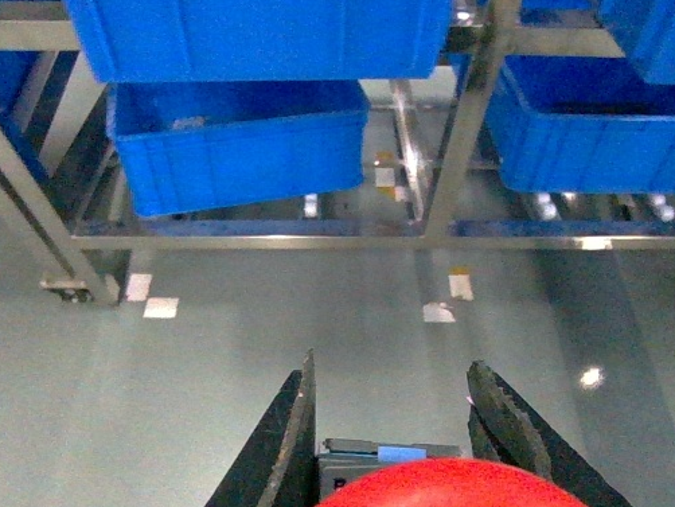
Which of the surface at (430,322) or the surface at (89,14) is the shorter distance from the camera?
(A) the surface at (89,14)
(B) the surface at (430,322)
(A)
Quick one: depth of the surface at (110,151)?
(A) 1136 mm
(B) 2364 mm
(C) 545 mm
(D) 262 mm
(A)
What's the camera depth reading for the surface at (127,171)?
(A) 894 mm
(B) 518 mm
(A)
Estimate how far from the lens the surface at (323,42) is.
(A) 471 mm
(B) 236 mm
(A)
